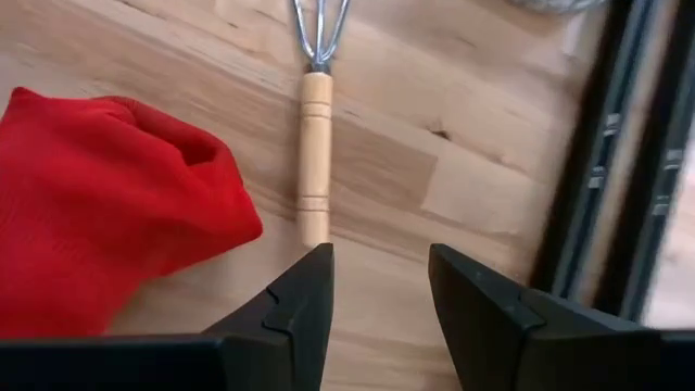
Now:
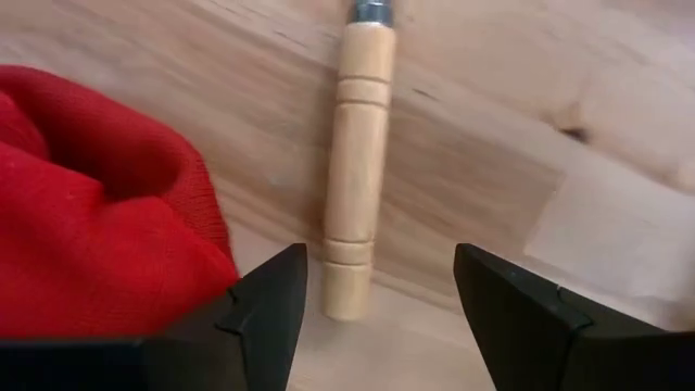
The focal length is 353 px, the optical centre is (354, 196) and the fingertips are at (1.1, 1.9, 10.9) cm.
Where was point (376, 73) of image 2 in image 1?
[324, 99]
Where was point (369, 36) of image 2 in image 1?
[319, 80]
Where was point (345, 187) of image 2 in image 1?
[309, 166]
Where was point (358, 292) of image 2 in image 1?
[323, 228]
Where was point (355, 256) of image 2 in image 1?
[320, 206]
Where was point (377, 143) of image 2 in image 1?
[327, 140]
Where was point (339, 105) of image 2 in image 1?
[303, 118]
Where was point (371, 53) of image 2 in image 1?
[321, 89]
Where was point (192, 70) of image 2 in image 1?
[209, 101]
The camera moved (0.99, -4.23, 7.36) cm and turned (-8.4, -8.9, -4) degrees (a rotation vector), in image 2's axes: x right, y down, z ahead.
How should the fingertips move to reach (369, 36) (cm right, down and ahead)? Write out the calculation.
Same point in image 1: (319, 80)
Lens distortion: small
With the camera's turn undone = (319, 80) rotated by (8.4, 8.9, 4) degrees = (384, 19)
Parallax in y = 19 - 36 = -17 px
Pixels from centre = 19 - 196 = -177 px
Depth = (focal length * move down - pixels from centre * move ahead) / parallax = (353 * (-4.23) - (-177) * 7.36) / (-17) = (-1493.19 - (-1302.72)) / (-17) = -190.47 / (-17) = 11.2 cm
Right of the camera = (x - centre x) * depth / focal length = (369 - 354) * 11.2 / 353 = 0.5 cm
Down from the camera = (y - centre y) * depth / focal length = (36 - 196) * 11.2 / 353 = -5.1 cm
Offset = (right, down, depth) - fingertips = (0.5, -5.1, 11.2) - (1.1, 1.9, 10.9) = (-0.6, -7.0, 0.3) cm
Between the fingers? no
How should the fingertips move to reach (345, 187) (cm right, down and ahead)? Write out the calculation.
Same point in image 1: (309, 166)
Lens distortion: small
With the camera's turn undone = (309, 166) rotated by (8.4, 8.9, 4) degrees = (368, 112)
Parallax in y = 112 - 187 = -75 px
Pixels from centre = 112 - 196 = -84 px
Depth = (focal length * move down - pixels from centre * move ahead) / parallax = (353 * (-4.23) - (-84) * 7.36) / (-75) = (-1493.19 - (-618.24)) / (-75) = -874.95 / (-75) = 11.7 cm
Right of the camera = (x - centre x) * depth / focal length = (345 - 354) * 11.7 / 353 = -0.3 cm
Down from the camera = (y - centre y) * depth / focal length = (187 - 196) * 11.7 / 353 = -0.3 cm
Offset = (right, down, depth) - fingertips = (-0.3, -0.3, 11.7) - (1.1, 1.9, 10.9) = (-1.4, -2.2, 0.8) cm
Between the fingers? maybe
